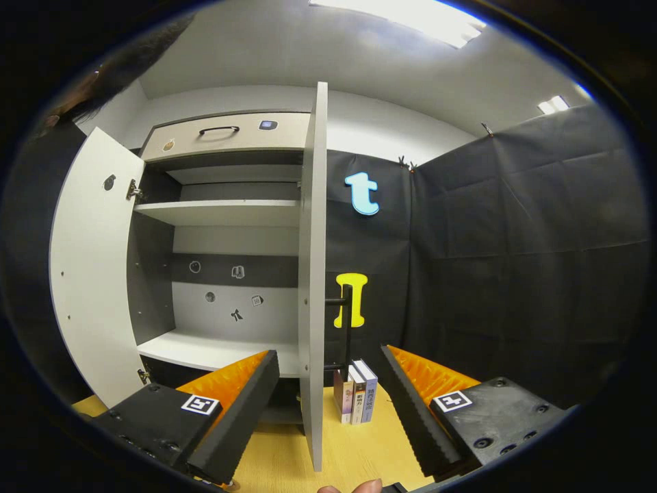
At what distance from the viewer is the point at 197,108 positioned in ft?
5.15

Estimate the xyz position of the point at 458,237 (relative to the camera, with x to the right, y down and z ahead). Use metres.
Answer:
(0.582, -0.046, 0.856)

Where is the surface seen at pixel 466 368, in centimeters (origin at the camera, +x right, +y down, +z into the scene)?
(58.1, 56.9, 64.6)

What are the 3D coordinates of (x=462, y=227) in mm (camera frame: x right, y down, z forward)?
(596, -98, 839)

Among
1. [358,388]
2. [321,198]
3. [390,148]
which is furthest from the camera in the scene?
[390,148]

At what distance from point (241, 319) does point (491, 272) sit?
0.96 meters

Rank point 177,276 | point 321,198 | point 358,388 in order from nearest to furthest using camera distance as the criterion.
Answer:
point 321,198
point 358,388
point 177,276

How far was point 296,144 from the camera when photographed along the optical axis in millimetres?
492

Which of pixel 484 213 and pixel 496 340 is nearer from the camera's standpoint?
pixel 496 340

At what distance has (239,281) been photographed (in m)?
0.72

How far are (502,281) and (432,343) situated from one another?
47.1cm

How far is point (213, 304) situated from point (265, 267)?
251 millimetres

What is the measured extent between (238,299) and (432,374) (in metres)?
0.73

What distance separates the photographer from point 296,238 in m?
0.77

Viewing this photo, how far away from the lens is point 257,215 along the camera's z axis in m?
0.58

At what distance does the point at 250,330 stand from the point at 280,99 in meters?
2.34

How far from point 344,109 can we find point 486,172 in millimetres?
1807

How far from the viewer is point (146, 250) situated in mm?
496

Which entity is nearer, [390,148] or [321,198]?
[321,198]

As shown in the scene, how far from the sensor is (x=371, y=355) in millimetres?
1017

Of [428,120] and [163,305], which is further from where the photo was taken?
[428,120]

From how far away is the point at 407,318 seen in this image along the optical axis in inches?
41.48

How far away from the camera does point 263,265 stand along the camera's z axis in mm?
740
